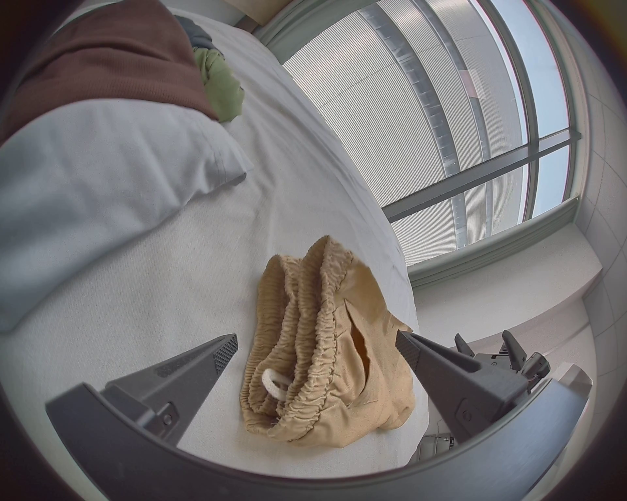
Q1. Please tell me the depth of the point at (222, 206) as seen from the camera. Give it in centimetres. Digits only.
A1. 14.2

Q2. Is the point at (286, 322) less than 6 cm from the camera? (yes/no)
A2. no

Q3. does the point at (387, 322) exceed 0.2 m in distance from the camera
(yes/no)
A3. yes

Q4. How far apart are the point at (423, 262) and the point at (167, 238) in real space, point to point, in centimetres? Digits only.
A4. 200.4

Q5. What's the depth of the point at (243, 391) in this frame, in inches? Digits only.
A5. 3.7

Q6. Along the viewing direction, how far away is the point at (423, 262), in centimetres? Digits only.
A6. 162.4

